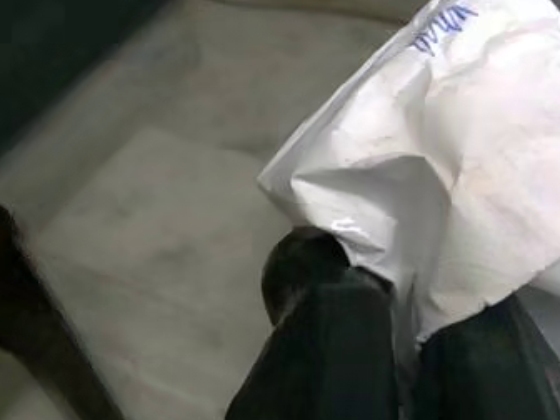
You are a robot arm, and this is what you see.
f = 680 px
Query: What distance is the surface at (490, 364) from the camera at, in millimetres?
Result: about 60 millimetres
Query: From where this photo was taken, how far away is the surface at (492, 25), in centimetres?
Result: about 8.8 centimetres
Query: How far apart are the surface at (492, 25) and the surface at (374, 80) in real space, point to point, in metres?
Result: about 0.018 metres
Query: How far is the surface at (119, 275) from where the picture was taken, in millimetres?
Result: about 924 millimetres
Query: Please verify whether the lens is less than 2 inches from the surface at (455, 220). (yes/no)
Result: no
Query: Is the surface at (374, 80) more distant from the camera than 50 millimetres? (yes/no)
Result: yes
